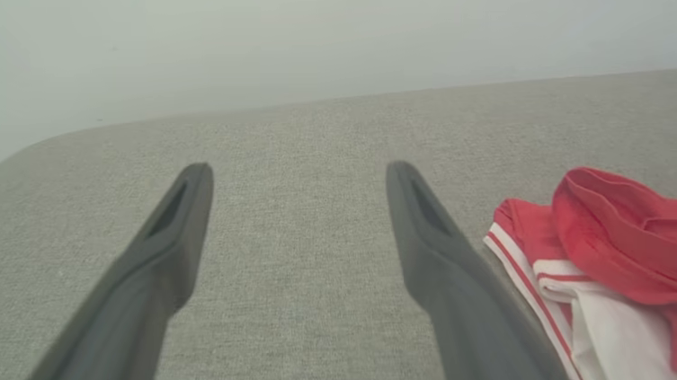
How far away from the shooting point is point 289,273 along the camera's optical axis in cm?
26.9

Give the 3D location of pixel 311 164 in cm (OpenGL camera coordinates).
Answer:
(-2.2, 2.1, -36.4)

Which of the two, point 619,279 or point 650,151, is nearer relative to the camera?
point 619,279

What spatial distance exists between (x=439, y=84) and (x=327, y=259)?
1.480ft

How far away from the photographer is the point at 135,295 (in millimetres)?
71

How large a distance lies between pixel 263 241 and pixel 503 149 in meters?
0.20

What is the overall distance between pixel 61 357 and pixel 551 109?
429mm

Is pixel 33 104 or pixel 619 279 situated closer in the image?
pixel 619 279

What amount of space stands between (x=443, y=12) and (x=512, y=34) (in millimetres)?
106

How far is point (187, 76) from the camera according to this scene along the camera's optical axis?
0.64 meters

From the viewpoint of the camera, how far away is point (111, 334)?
6.5cm

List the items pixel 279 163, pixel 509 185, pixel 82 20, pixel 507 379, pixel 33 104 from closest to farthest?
pixel 507 379 → pixel 509 185 → pixel 279 163 → pixel 82 20 → pixel 33 104

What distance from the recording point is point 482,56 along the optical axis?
0.63 m

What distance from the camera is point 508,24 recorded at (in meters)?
0.60

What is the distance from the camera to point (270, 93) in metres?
0.65

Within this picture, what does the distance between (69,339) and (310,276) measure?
207mm

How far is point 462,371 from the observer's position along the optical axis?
70 mm

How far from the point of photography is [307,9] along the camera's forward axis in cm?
58.3

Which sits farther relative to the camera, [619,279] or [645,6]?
[645,6]

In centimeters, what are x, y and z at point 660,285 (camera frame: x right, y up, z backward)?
(13.5, -4.0, -19.1)

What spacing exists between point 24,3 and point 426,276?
729 millimetres

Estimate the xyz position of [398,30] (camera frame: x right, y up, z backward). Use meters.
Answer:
(0.086, 0.226, -0.602)

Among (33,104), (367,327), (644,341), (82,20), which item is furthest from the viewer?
(33,104)
